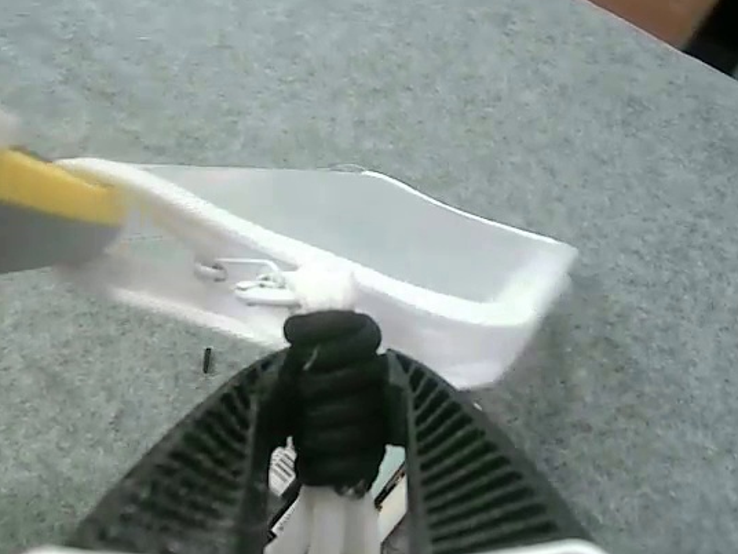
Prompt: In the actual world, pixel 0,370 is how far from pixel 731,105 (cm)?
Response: 45.1

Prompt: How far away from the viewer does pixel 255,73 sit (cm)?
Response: 39.3

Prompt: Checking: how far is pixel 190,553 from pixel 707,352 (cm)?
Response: 30.8

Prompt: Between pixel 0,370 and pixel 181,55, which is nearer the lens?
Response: pixel 0,370

